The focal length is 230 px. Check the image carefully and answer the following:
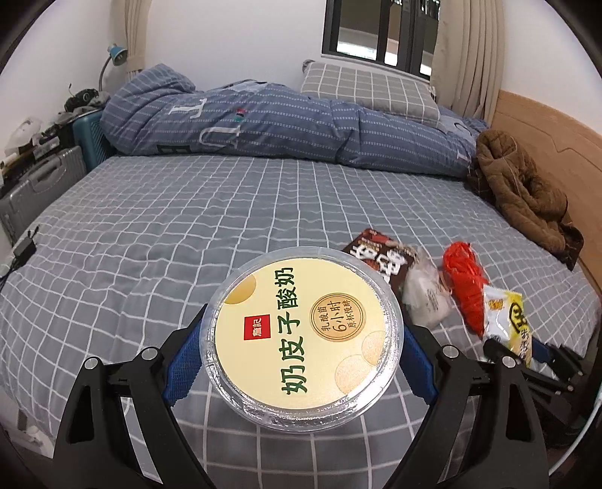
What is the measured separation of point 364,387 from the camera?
7.1cm

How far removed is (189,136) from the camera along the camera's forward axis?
0.68m

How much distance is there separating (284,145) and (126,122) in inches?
26.31

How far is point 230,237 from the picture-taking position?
374mm

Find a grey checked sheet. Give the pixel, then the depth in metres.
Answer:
[188,226], 0.390 metres

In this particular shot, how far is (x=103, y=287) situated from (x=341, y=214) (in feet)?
1.51

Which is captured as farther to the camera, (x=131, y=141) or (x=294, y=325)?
(x=131, y=141)

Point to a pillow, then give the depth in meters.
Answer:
(365, 90), 0.770 meters

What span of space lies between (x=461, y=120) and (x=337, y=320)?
1.30 metres

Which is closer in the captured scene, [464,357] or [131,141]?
[464,357]

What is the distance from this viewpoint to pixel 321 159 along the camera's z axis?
2.429 ft

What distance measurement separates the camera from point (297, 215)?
1.495 ft

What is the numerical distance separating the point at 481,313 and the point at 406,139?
658 mm

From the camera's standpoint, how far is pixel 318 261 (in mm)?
109

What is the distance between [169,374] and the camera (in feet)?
0.21

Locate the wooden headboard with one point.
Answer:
[546,132]

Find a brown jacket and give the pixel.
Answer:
(523, 192)

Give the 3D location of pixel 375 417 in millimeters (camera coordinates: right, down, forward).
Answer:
(73, 163, 169)

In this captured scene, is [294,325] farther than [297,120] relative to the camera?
No

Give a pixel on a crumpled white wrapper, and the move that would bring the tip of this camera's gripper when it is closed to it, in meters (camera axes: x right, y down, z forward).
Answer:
(425, 293), offset (0.157, 0.023, 0.122)

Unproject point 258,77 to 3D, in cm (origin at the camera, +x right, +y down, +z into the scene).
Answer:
(-20.5, -85.5, 92.6)

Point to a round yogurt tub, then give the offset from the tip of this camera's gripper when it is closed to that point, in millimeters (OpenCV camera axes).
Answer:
(301, 335), offset (1, -1, -45)

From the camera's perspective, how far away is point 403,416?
0.17 m
